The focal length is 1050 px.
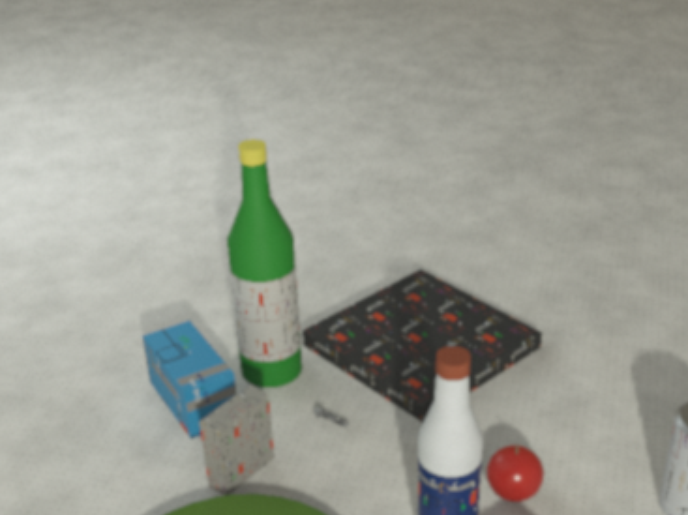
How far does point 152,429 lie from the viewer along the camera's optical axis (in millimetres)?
1207

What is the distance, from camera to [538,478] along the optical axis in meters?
1.062

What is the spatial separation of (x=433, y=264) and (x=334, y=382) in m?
0.303

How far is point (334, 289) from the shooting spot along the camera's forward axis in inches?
57.19

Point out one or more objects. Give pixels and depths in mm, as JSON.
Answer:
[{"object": "box", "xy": [237, 441], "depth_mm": 1091}, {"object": "bottle", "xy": [263, 278], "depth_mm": 1187}]

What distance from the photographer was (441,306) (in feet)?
4.471

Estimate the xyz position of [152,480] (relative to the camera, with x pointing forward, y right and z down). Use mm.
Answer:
(1134, -206, 241)

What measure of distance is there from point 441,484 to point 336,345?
1.182 ft

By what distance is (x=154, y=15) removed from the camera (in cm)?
247.9

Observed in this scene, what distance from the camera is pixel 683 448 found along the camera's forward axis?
100.3 cm

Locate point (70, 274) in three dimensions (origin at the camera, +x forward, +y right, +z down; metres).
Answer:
(1.507, -0.386, 0.025)

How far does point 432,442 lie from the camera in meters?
0.950

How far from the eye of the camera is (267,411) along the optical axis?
3.669 feet
